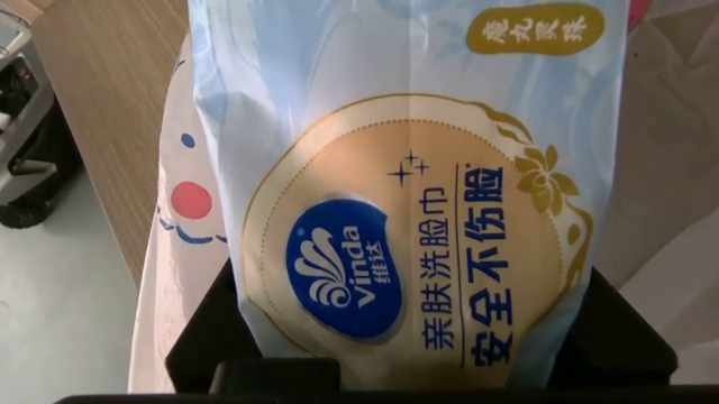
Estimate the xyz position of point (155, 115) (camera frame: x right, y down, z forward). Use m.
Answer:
(-0.158, -0.069, 0.283)

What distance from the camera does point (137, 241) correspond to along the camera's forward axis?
0.248m

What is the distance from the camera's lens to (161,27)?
0.316 metres

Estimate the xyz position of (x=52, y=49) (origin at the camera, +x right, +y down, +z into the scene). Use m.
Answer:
(-0.302, -0.152, 0.359)

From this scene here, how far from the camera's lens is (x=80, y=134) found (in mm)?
303

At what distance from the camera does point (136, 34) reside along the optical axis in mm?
325

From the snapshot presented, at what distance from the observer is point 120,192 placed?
0.267 meters

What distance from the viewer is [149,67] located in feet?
0.995

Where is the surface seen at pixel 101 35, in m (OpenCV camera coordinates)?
(-0.241, -0.158, 0.341)

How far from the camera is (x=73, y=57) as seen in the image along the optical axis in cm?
34.3

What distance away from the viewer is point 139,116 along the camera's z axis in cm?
28.7

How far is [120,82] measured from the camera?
0.309m
